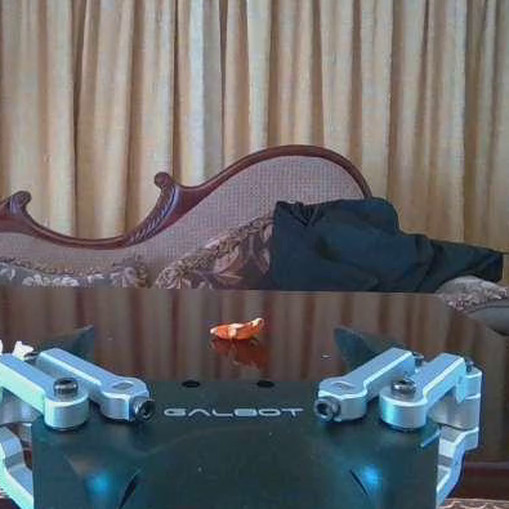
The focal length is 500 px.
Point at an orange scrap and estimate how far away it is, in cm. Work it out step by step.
Position in the image: (227, 331)
Opposite edges: (213, 335), (261, 326)
Size in the image = √((261 - 213)² + (335 - 326)²) = 49 px
True size ≈ 5.4 cm
Distance = focal length · true size / size in the image = 500 · 5.4 / 49 = 55.1 cm
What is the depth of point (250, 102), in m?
2.392
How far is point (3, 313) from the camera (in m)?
0.624
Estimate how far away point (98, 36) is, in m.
2.400
